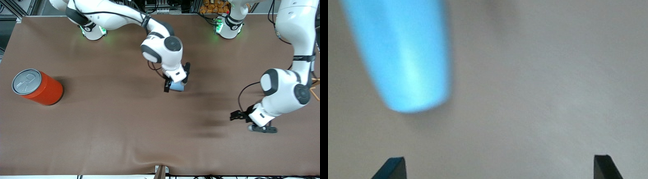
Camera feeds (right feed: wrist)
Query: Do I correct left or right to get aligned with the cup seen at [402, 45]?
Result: Left, no doubt.
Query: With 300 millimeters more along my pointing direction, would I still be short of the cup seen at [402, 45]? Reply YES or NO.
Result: NO
